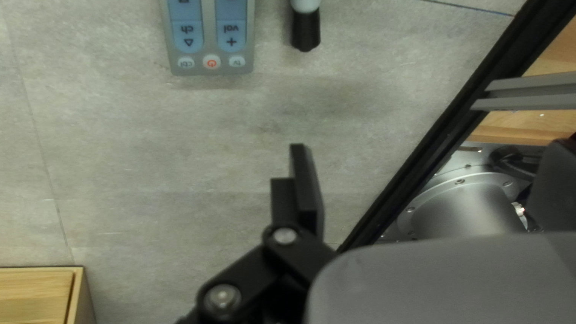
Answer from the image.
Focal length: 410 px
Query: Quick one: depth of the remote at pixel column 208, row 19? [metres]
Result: Maybe 0.203 m.
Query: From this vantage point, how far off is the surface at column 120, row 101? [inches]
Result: It's roughly 10.4 in from the lens.
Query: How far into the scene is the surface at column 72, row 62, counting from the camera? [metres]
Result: About 0.236 m from the camera.
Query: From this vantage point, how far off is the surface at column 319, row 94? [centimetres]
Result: Approximately 28.5 cm.
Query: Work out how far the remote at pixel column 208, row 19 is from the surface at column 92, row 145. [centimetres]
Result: About 15.0 cm.
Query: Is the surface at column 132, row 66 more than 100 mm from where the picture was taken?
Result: yes
